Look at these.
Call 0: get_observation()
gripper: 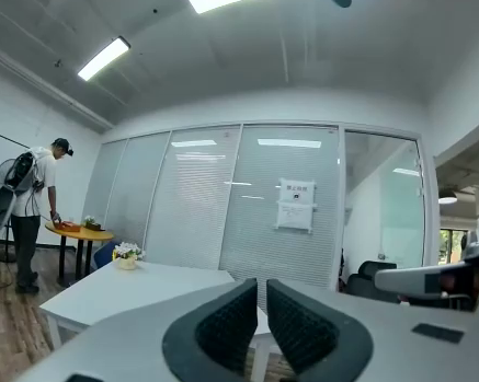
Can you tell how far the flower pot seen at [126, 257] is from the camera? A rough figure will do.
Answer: About 4 feet.
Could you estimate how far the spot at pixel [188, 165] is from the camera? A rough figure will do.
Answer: About 7 feet.
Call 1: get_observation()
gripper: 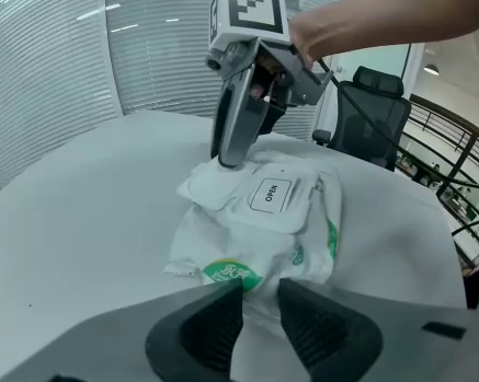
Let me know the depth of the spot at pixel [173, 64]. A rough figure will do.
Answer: About 2 feet.
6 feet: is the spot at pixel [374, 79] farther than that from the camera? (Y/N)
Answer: N.
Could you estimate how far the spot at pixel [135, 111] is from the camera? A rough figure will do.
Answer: About 2 feet.
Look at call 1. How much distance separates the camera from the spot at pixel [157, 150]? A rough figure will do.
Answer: About 1 foot.
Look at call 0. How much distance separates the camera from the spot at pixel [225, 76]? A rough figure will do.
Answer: About 8 feet.
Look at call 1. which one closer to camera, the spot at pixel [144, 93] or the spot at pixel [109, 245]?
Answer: The spot at pixel [109, 245].
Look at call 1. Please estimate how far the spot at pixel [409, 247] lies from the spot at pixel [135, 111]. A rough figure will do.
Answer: About 3 feet.
